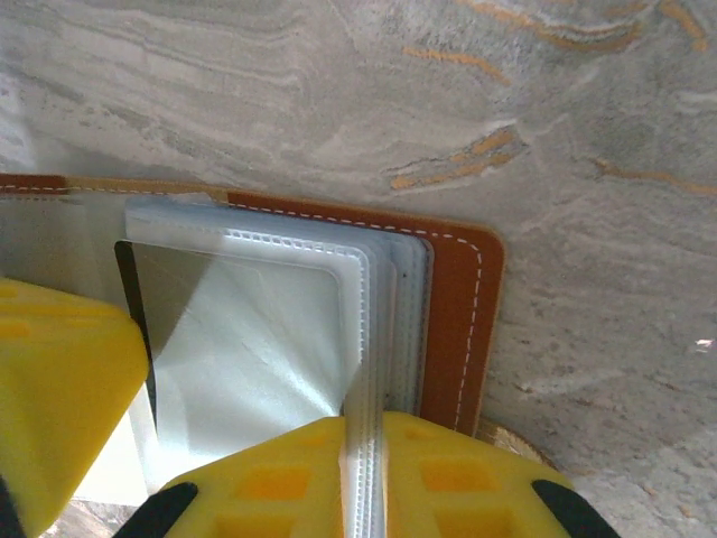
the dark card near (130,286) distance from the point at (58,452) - 36 mm
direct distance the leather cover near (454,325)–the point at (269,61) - 61 mm
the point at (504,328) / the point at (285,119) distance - 59 mm
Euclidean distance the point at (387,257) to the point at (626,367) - 47 mm
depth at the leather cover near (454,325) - 84 mm
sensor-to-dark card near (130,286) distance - 99 mm
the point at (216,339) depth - 97 mm
